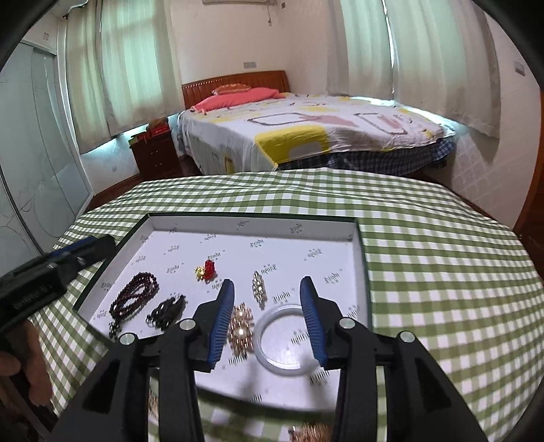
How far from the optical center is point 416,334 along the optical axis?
14.7 centimetres

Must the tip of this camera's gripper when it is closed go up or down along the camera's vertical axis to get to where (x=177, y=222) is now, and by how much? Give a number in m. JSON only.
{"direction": "up", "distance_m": 0.054}

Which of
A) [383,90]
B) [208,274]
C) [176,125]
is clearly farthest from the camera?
[176,125]

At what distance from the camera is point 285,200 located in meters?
0.337

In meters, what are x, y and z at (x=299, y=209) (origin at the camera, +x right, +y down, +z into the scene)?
(0.053, -0.038, 0.322)

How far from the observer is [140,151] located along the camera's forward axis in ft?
5.620

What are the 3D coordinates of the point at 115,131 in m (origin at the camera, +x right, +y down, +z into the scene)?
(-1.636, -1.116, 1.624)

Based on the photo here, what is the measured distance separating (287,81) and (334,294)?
300.5 cm

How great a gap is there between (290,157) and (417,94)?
135.2cm

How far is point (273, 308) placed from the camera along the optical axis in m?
0.194

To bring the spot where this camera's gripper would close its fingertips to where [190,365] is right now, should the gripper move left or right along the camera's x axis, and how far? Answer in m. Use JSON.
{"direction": "left", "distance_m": 0.027}

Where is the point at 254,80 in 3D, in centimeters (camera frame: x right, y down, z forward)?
(-14.0, -194.0, 211.9)

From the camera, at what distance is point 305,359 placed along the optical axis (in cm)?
15.4

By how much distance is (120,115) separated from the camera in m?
1.568

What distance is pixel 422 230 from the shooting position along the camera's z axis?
254mm

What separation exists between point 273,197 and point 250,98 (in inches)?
76.22

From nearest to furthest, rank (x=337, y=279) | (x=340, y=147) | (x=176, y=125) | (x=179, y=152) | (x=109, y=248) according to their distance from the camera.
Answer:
(x=109, y=248)
(x=337, y=279)
(x=340, y=147)
(x=176, y=125)
(x=179, y=152)

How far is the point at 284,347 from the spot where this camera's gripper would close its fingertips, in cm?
7.7

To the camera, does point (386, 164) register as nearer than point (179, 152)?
Yes

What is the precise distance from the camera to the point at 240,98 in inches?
69.06

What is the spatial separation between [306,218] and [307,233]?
22 mm

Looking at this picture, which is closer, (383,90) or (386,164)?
(386,164)

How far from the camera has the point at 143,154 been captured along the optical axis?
5.744 feet

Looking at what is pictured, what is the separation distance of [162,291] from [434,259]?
358 mm

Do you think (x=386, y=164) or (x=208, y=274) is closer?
(x=208, y=274)

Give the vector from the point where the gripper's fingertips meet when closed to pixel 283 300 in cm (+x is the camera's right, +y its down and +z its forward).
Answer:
(1.7, 3.2, 7.7)

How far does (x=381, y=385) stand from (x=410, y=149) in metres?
0.980
